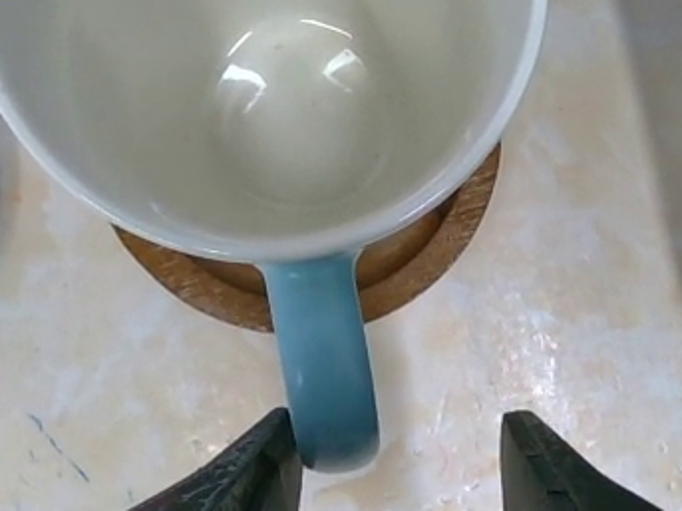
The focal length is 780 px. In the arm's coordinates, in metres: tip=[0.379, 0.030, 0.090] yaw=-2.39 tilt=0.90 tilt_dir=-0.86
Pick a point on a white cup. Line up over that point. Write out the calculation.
White cup: pixel (253, 14)
Going straight down, the gripper lands at: (389, 397)
Error right in the picture ~ -0.036 m
Error up in the picture ~ 0.095 m
Picture right, in the arm's axes = (cos(yaw), sin(yaw)) = (cos(-2.39), sin(-2.39)) = (-0.731, -0.683)
Picture up, in the arm's axes = (-sin(yaw), cos(yaw)) = (0.683, -0.731)
Move = error right * picture right + error up * picture up = -0.036 * (-0.731, -0.683) + 0.095 * (0.683, -0.731) = (0.091, -0.045) m
Goal = tip + move = (0.379, 0.030) + (0.091, -0.045) = (0.470, -0.015) m
Length of the move = sqrt(0.091**2 + (-0.045)**2) = 0.102 m
Already lined up (within 0.02 m)? 0.102 >= 0.02, so no
